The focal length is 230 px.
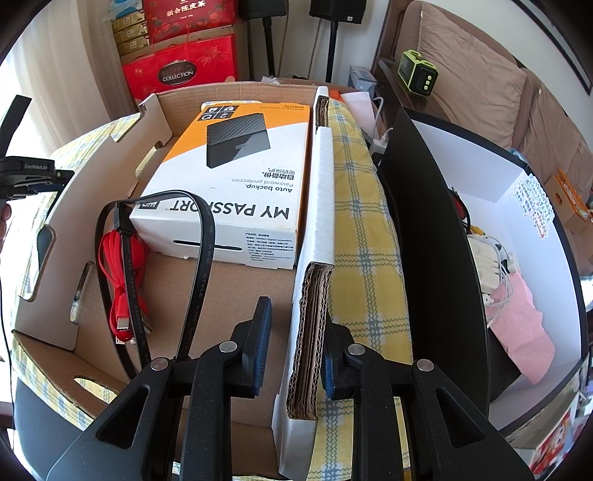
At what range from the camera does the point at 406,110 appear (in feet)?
0.707

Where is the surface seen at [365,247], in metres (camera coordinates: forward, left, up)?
(0.158, -0.053, -0.001)

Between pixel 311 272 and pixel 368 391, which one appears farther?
pixel 311 272

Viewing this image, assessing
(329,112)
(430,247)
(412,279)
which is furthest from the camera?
(329,112)

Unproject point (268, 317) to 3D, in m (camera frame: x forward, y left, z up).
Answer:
(0.101, 0.010, -0.033)

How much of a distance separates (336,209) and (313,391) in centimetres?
13.4

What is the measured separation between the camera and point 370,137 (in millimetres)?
529

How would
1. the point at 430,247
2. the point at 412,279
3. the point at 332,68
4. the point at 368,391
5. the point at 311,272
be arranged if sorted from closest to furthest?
the point at 368,391 < the point at 311,272 < the point at 430,247 < the point at 412,279 < the point at 332,68

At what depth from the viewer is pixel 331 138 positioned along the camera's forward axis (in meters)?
0.120

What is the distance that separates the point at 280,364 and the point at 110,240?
0.424 feet

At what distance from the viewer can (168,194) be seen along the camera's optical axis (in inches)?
4.63

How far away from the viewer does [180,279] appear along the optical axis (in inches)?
5.40

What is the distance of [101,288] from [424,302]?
0.250m

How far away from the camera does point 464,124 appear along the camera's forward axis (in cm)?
51.5

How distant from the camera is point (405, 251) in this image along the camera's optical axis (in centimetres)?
20.5

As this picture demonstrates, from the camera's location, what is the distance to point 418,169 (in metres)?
0.185

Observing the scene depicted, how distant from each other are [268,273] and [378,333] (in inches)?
3.14

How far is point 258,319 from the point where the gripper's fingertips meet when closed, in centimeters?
3.9

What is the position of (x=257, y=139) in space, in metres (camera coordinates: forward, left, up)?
(0.145, 0.023, 0.074)

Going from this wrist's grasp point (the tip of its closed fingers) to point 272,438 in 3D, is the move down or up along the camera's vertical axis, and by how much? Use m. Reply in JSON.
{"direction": "down", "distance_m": 0.071}

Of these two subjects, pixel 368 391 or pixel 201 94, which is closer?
pixel 368 391

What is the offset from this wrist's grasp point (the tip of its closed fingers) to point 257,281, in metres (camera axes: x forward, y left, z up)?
(0.010, 0.022, 0.014)

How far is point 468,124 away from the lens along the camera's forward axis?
1.681 ft

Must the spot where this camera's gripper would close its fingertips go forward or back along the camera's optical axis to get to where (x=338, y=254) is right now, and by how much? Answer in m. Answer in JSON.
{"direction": "forward", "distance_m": 0.026}

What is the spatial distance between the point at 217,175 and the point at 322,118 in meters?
0.076

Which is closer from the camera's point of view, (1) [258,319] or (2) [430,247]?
(1) [258,319]

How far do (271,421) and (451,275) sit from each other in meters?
0.148
